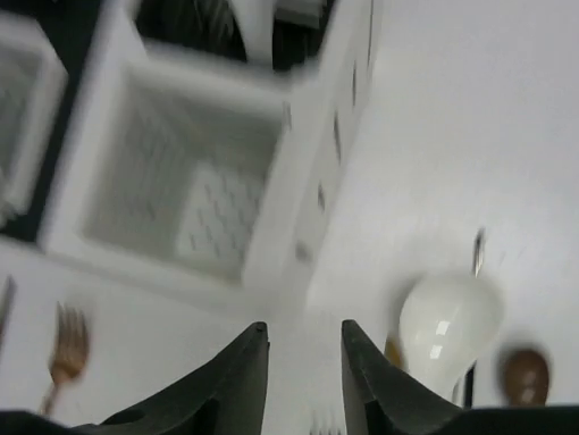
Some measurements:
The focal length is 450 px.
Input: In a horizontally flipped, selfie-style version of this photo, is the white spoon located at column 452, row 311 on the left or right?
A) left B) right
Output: A)
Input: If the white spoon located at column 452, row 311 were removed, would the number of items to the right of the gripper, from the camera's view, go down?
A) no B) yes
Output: B)
